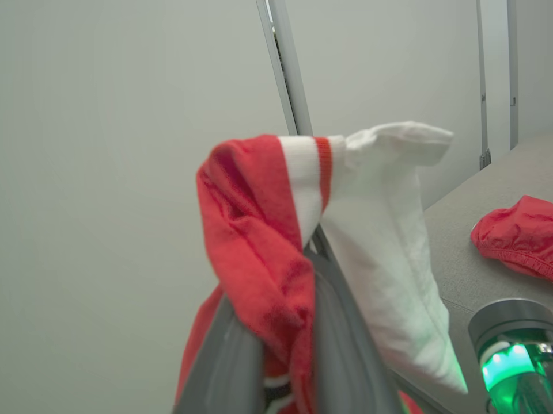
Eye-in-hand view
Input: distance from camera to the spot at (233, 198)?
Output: 7.7 cm
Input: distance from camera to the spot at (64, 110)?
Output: 47.4 cm
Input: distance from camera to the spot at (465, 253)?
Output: 47.9 cm
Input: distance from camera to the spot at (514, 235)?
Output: 37.7 cm
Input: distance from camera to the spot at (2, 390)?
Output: 49.1 cm
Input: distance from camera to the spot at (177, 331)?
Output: 64.9 cm
